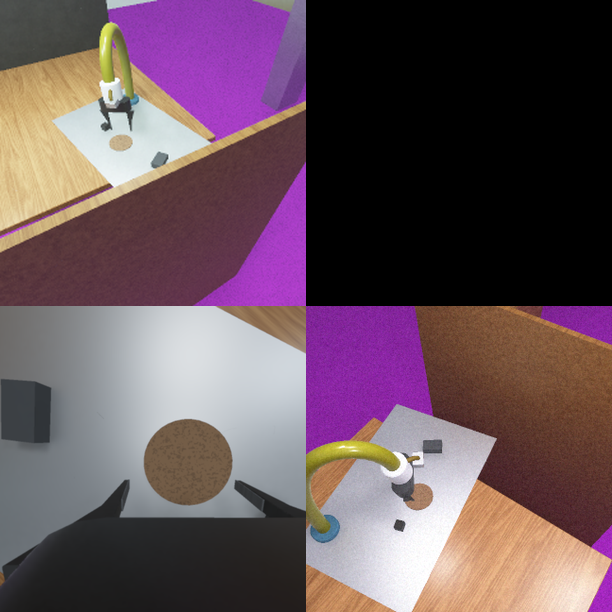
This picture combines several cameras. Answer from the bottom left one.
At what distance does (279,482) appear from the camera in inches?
7.64

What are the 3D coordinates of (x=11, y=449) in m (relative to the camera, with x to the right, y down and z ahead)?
(-0.190, -0.013, 0.237)

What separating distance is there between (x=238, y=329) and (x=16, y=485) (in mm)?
330

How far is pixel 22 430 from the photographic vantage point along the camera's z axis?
0.667 feet

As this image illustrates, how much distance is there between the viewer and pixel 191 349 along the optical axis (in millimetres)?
191

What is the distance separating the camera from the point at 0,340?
0.727 ft

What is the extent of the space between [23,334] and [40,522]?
0.792ft

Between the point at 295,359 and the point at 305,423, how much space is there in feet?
0.21

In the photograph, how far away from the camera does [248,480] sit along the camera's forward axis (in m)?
0.20

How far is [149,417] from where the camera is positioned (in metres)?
0.21

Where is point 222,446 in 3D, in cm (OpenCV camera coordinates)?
(7.6, -1.3, 19.4)

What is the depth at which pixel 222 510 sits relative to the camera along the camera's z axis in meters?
0.21

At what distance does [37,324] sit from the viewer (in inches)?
8.36

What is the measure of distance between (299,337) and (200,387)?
106 mm

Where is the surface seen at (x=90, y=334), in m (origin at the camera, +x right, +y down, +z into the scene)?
(-0.072, -0.143, 0.205)

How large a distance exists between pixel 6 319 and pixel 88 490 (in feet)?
0.76

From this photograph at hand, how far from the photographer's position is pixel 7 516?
25.1 centimetres
